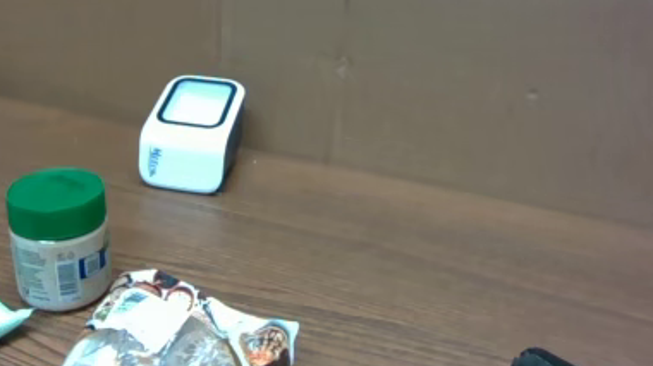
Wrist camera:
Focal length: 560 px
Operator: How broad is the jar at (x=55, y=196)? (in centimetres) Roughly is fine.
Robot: 6 centimetres
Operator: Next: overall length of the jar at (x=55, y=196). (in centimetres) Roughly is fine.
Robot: Maybe 10 centimetres.
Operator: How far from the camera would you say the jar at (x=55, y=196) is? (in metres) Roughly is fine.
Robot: Close to 0.37 metres.
